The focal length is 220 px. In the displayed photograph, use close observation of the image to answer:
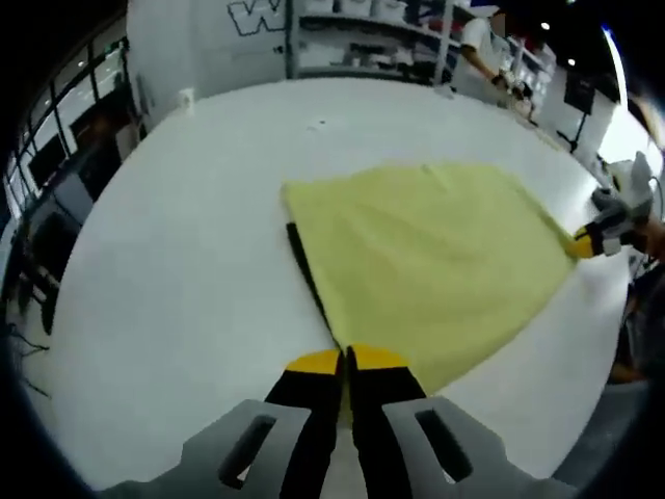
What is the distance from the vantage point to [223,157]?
27.7cm

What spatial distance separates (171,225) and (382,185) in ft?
0.770

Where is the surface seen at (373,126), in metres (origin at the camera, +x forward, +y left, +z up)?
(0.351, -0.066, 0.221)

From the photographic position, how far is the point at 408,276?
0.154 m

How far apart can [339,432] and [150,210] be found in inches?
12.39

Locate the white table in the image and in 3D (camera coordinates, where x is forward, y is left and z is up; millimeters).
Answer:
(176,270), at (160, 146, -20)

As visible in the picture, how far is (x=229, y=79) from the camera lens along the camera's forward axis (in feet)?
2.868

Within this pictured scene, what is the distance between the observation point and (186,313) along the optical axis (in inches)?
5.44

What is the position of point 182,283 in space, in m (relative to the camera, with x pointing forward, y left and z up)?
(0.153, 0.133, -0.030)

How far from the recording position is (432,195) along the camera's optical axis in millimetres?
214

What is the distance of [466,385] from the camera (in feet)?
0.371

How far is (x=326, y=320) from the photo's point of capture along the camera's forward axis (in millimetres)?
140

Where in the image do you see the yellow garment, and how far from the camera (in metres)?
[436,261], 0.163 metres

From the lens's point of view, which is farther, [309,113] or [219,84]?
[219,84]

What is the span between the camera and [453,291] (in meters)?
0.147

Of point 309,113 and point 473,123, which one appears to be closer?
point 309,113

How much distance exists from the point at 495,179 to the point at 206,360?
1.302 ft

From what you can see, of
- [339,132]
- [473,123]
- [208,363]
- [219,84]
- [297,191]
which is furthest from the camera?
[219,84]

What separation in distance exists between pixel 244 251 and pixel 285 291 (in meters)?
0.054
